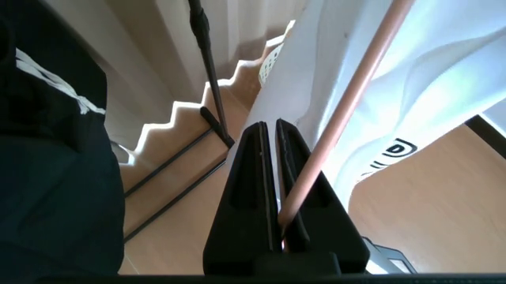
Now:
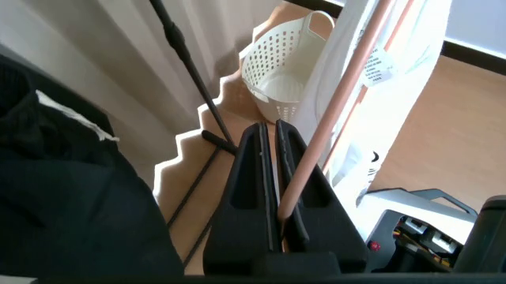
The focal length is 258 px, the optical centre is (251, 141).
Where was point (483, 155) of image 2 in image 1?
[455, 231]
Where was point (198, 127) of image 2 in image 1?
[199, 102]
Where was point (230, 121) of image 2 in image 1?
[232, 108]
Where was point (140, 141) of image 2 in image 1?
[135, 99]
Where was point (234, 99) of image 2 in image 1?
[245, 86]
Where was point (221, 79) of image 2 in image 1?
[240, 61]
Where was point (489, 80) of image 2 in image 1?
[492, 161]
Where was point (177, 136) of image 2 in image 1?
[175, 103]
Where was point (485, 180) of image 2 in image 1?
[447, 254]
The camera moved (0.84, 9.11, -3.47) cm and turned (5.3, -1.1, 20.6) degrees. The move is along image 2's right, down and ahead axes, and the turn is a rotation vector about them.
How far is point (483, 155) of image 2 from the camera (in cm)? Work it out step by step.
In image 1: (455, 231)
Lens distortion: small
Corrected for the turn = (455, 231) rotated by (-5.3, 1.1, -20.6) degrees = (492, 177)
Parallax in y = 177 - 155 = 22 px
Pixels from centre = 177 - 141 = 36 px
Depth = (focal length * move down - pixels from centre * move ahead) / parallax = (258 * 9.11 - 36 * (-3.47)) / 22 = (2350.38 - (-124.92)) / 22 = 2475.3 / 22 = 112.5 cm
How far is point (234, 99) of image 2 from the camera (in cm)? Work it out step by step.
In image 1: (245, 86)
Lens distortion: small
Corrected for the turn = (245, 86) rotated by (-5.3, 1.1, -20.6) degrees = (235, 115)
Parallax in y = 115 - 99 = 16 px
Pixels from centre = 115 - 141 = -26 px
Depth = (focal length * move down - pixels from centre * move ahead) / parallax = (258 * 9.11 - (-26) * (-3.47)) / 16 = (2350.38 - 90.22) / 16 = 2260.16 / 16 = 141.3 cm
